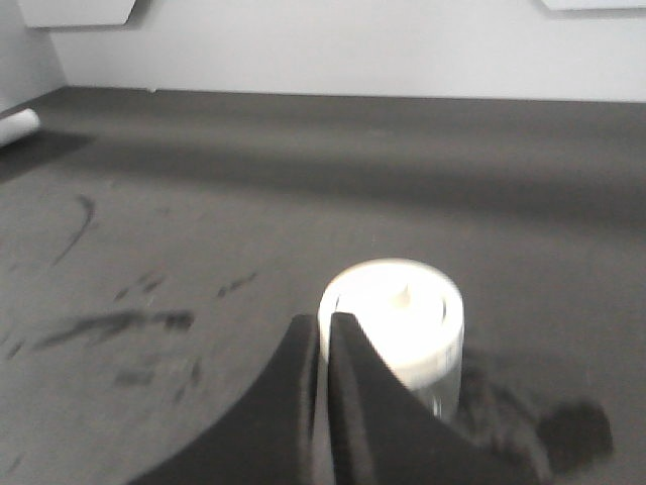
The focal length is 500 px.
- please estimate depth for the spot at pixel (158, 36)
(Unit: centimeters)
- Estimated at 94.3 centimeters.
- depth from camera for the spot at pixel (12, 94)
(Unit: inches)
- 40.1 inches or so.
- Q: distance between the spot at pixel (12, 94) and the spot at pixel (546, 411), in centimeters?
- Close to 111.5 centimeters.
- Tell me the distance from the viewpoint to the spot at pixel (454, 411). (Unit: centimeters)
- It's 31.4 centimeters away.
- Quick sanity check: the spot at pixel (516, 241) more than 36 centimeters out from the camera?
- Yes.
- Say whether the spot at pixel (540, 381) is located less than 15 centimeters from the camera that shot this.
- No.
